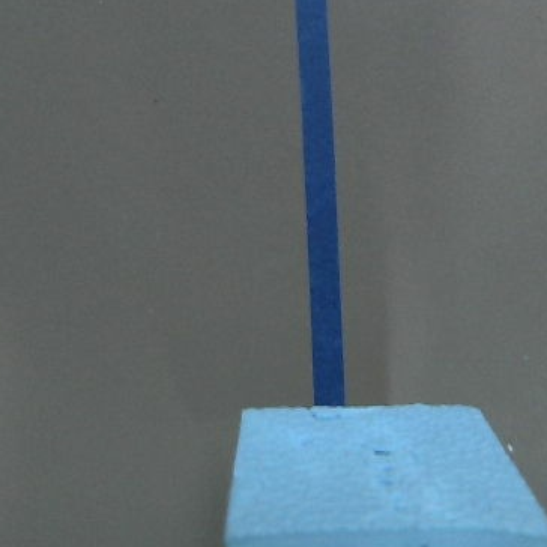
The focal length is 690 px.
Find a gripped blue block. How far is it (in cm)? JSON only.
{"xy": [374, 487], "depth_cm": 14.3}
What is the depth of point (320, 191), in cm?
22.2
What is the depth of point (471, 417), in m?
0.177
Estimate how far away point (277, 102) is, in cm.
22.1
